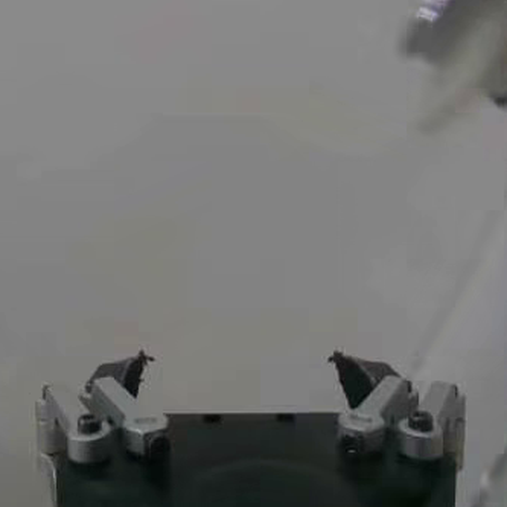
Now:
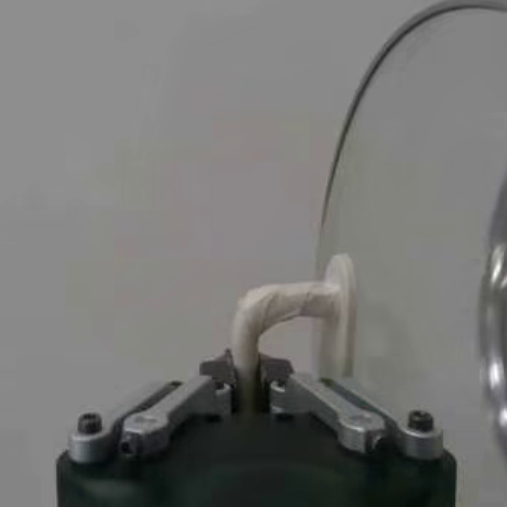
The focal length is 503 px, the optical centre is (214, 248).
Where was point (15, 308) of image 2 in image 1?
[35, 17]
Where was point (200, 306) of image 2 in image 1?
[193, 48]
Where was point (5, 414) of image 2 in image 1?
[9, 106]
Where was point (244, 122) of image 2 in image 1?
out of view
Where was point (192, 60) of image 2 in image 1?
out of view
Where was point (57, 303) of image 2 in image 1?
[70, 20]
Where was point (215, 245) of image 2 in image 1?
out of view
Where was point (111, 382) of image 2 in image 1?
[103, 97]
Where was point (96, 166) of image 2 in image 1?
out of view
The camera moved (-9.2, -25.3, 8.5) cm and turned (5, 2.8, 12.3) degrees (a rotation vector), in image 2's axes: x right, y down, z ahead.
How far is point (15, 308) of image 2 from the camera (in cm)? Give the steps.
Match in image 1: (35, 17)
Lens distortion: small
Without the rotation = (35, 17) rotated by (-5, -2.8, -12.3) degrees = (-27, 109)
Disparity in y = 109 - 308 = -199 px
Pixels from centre = 109 - 248 = -139 px
Depth = (focal length * move down - pixels from centre * move ahead) / disparity = (503 * (-25.3) - (-139) * 8.5) / (-199) = (-12725.9 - (-1181.5)) / (-199) = -11544.4 / (-199) = 58.0 cm
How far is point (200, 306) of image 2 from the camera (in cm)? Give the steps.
Match in image 1: (193, 48)
Lens distortion: small
Without the rotation = (193, 48) rotated by (-5, -2.8, -12.3) degrees = (133, 107)
Disparity in y = 107 - 306 = -199 px
Pixels from centre = 107 - 248 = -141 px
Depth = (focal length * move down - pixels from centre * move ahead) / disparity = (503 * (-25.3) - (-141) * 8.5) / (-199) = (-12725.9 - (-1198.5)) / (-199) = -11527.4 / (-199) = 57.9 cm
